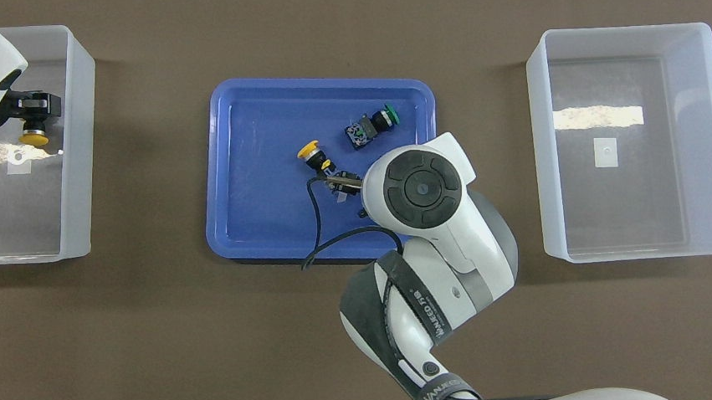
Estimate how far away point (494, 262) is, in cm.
53.5
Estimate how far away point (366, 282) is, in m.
0.55
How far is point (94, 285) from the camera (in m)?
0.85
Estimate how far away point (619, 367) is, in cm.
84.9
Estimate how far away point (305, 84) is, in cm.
87.2
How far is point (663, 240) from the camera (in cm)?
86.3
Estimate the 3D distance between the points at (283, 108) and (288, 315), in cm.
31.5
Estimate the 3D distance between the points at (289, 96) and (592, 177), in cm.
48.6
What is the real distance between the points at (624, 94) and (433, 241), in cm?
55.0
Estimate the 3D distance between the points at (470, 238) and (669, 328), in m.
0.53
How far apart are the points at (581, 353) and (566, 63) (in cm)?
44.2
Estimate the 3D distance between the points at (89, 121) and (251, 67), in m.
0.26
